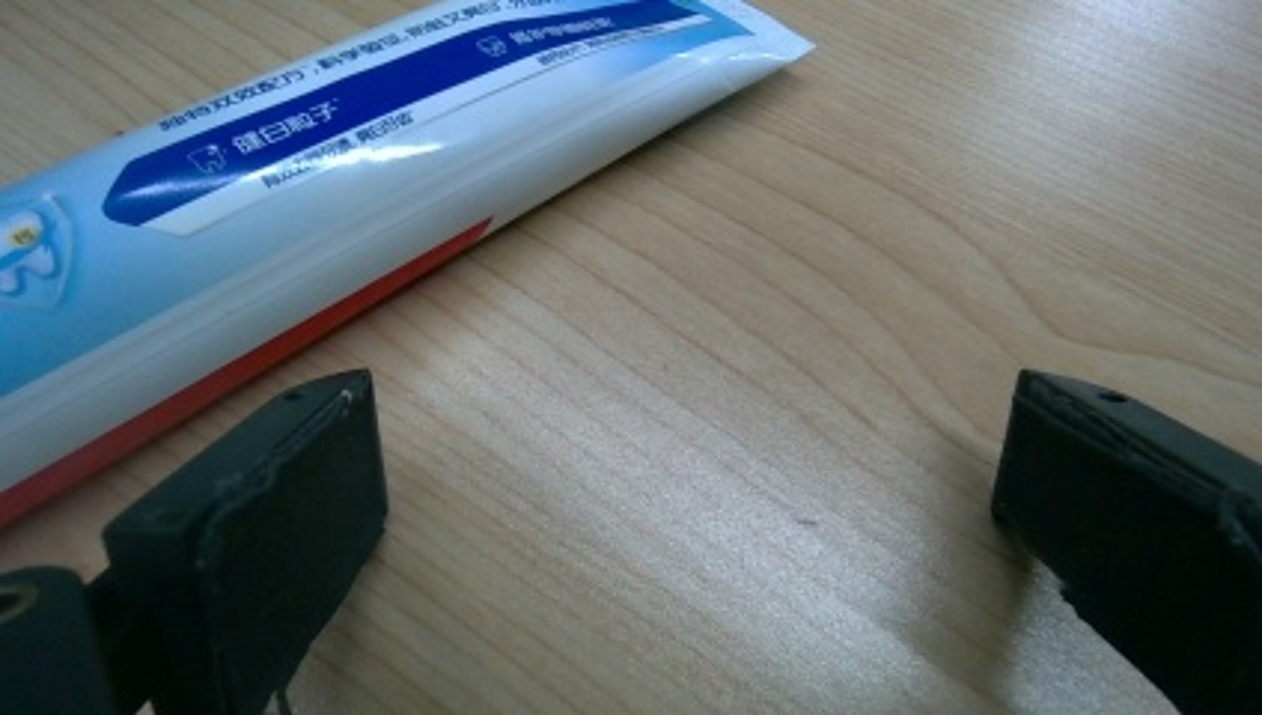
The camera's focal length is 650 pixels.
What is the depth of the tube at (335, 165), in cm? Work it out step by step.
Actual size ≈ 3.8 cm
Edges: (279, 70), (406, 285)
Size in pixels = √((406 - 279)² + (285 - 70)²) = 250 px
Depth = focal length × actual size / size in pixels = 650 × 3.8 / 250 = 9.9 cm
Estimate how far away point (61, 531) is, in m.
0.098
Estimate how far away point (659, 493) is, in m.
0.100
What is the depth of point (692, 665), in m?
0.089
